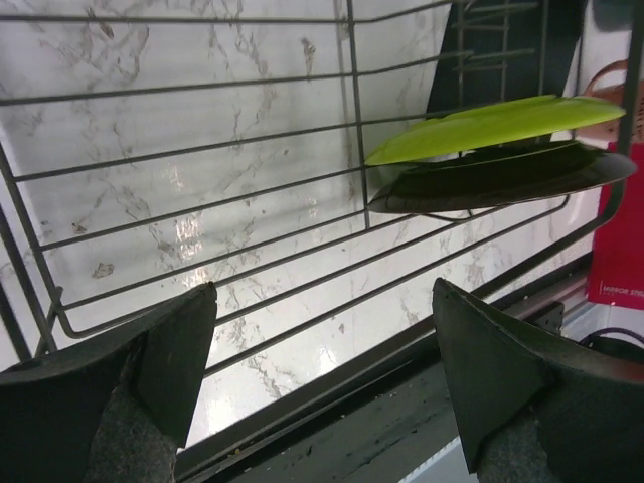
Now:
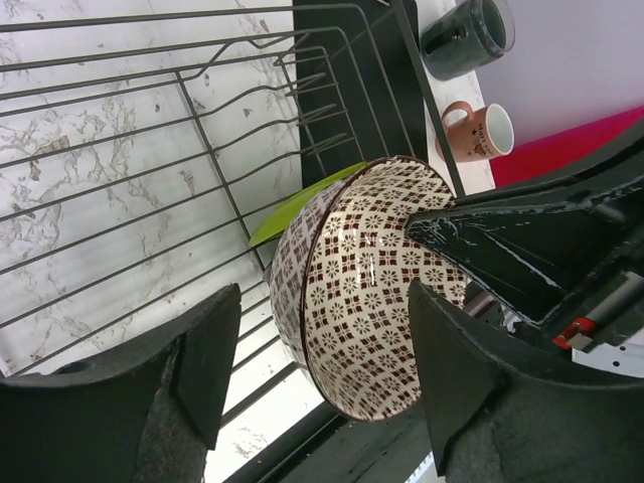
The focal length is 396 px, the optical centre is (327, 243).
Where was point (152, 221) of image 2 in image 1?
[253, 94]
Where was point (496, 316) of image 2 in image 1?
[558, 318]
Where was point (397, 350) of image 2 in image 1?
hidden
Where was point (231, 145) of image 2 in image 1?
[371, 23]
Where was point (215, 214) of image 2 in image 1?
[326, 111]
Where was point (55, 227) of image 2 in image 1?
[135, 62]
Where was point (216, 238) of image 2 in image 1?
[319, 143]
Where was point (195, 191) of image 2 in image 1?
[312, 71]
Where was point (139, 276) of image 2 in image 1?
[222, 161]
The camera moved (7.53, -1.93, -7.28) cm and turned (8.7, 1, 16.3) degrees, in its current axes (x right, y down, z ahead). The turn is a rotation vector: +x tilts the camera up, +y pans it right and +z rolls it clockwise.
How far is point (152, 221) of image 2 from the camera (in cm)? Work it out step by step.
Same point in image 1: (253, 94)
Lens distortion: small
Corrected for the turn = (253, 94) rotated by (-8.7, -1, -16.3) degrees = (220, 184)
Disparity in x = 220 - 152 = 68 px
Pixels from centre = 220 - 327 = -107 px
Depth = (focal length × move right - pixels from centre × move ahead) / disparity = (396 × 7.53 - (-107) × (-7.28)) / 68 = (2981.88 - 778.96) / 68 = 2202.92 / 68 = 32.4 cm
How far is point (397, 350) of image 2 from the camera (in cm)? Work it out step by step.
Same point in image 1: hidden, so can't triangulate
Depth ≈ 20.9 cm
